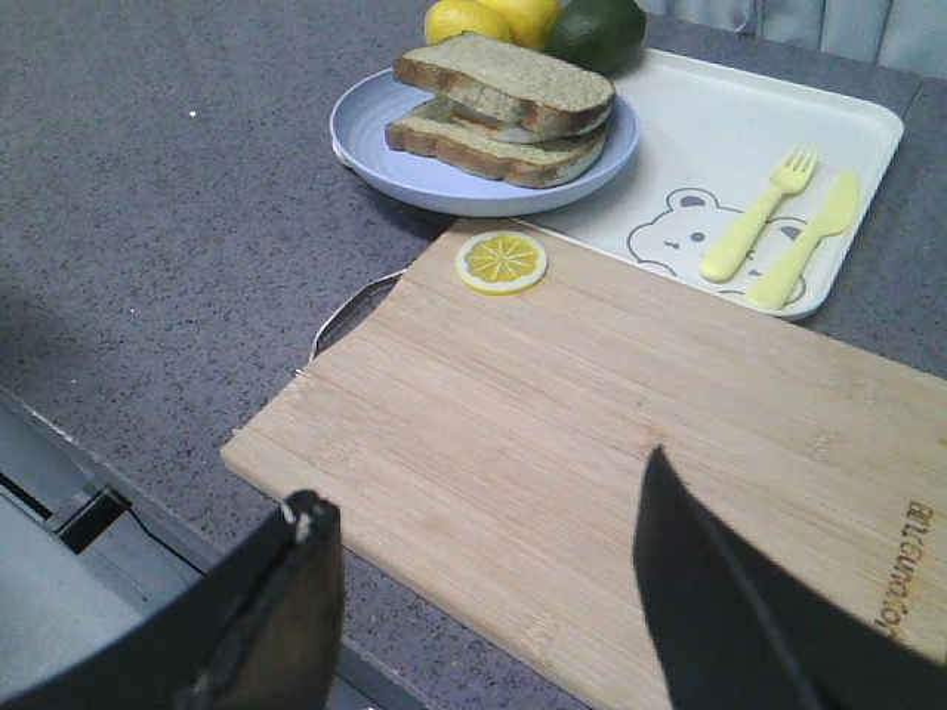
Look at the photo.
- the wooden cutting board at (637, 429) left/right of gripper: right
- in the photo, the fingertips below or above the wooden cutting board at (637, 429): below
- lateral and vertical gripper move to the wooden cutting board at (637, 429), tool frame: 8.2 cm right, 10.5 cm down
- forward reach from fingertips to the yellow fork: 40.3 cm
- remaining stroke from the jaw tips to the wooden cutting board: 23.8 cm
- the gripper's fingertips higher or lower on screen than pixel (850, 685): higher
